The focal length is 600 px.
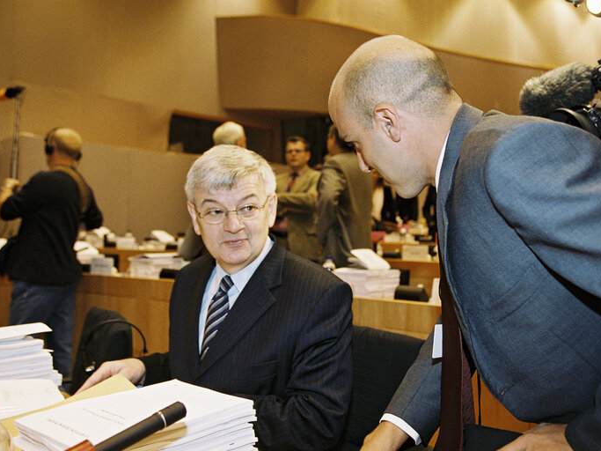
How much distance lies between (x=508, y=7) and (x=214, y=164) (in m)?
11.1

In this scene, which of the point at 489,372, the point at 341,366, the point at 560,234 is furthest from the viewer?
the point at 341,366

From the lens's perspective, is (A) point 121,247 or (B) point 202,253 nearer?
(B) point 202,253

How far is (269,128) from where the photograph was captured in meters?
10.8

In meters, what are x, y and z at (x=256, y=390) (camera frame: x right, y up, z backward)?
(-0.12, -0.44, -1.61)

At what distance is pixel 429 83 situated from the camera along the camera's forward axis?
3.73 ft

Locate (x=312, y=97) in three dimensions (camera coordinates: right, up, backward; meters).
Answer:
(0.20, 2.09, -9.83)

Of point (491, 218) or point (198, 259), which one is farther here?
point (198, 259)

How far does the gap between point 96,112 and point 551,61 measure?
858 cm

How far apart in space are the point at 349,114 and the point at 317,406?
732mm

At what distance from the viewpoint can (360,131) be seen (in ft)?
3.92

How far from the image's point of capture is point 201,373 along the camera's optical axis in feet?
5.44

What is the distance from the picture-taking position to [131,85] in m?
9.10

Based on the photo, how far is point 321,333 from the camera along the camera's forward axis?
5.23ft

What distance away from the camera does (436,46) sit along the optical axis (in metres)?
10.6

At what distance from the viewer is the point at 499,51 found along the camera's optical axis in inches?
448

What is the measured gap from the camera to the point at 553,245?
0.89 m

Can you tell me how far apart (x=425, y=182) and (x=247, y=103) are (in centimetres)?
910

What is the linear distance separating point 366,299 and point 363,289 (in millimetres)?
68

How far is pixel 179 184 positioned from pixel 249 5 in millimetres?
3437

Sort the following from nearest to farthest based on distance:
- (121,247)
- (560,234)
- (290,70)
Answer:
(560,234)
(121,247)
(290,70)

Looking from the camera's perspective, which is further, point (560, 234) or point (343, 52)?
point (343, 52)

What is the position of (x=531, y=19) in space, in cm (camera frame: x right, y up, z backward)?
(444, 394, -1153)
